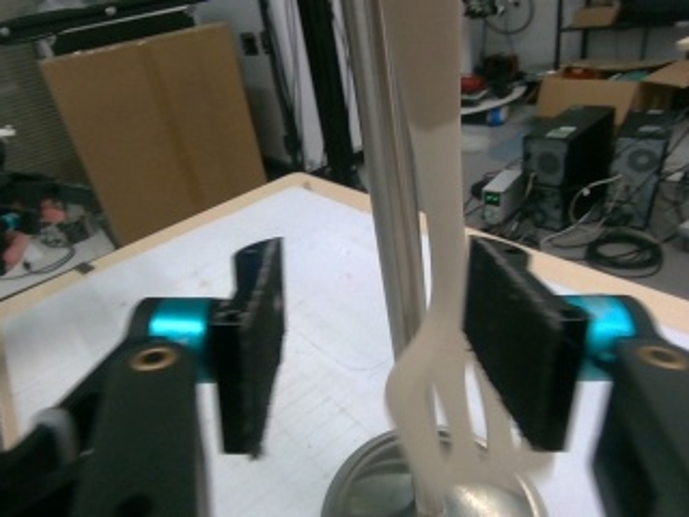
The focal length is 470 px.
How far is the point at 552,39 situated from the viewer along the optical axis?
2978 millimetres

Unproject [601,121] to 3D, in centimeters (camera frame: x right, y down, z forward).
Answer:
(91.8, -48.9, 169.9)

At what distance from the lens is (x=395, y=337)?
8.76 inches

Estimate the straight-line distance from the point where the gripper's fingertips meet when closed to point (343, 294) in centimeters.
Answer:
43.7

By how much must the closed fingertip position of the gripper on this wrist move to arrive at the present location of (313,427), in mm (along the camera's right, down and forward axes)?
(-31, 135, 278)

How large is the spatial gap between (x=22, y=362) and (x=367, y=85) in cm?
57.3

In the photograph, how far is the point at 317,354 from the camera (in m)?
0.466

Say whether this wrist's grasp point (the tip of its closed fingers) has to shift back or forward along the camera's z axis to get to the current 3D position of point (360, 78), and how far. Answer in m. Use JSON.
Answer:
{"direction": "forward", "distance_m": 0.048}

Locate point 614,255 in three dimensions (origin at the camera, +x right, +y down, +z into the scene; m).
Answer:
(0.901, -0.011, 1.591)

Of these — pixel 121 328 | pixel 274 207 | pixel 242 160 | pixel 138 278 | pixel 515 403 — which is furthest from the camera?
pixel 242 160

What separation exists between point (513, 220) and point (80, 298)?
1.616 metres

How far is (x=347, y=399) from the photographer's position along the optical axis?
412mm

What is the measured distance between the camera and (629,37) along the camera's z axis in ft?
8.644

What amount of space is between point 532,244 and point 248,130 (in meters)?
1.361

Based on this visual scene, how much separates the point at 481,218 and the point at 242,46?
1.468 metres

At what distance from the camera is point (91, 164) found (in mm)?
1854

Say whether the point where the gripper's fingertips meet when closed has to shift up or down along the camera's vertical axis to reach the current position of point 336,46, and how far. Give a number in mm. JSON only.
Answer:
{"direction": "up", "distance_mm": 691}

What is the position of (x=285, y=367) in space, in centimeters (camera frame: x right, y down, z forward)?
(-5.9, 10.7, 45.7)

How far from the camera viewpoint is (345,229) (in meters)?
0.687

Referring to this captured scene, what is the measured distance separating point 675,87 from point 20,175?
2508mm

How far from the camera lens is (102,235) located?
7.537 ft

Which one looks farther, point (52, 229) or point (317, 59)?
point (52, 229)

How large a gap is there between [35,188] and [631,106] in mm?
2437

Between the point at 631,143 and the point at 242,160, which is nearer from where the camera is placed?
the point at 631,143

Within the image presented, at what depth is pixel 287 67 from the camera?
5.231 ft

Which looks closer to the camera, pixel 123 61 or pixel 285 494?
pixel 285 494

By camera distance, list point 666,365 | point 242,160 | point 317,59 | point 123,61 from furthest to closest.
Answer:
point 242,160, point 123,61, point 317,59, point 666,365
